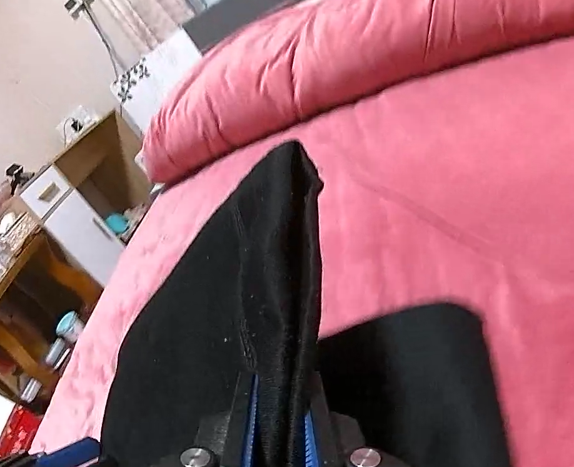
Looking at this photo, is the spot at 549,270 or the spot at 479,350 farther from where the picture was taken? Answer in a sentence.
Answer: Of the spot at 549,270 and the spot at 479,350, the more remote from the camera is the spot at 549,270.
How far does the camera sit from the pants seen at 280,282? (in m) Answer in a sentence. (Use can't see it if it's out of view.)
Answer: The pants seen at 280,282 lie at roughly 0.130 m from the camera.
the depth at the spot at 300,330? (in m) Tell me briefly.
Answer: The camera depth at the spot at 300,330 is 0.118 m.
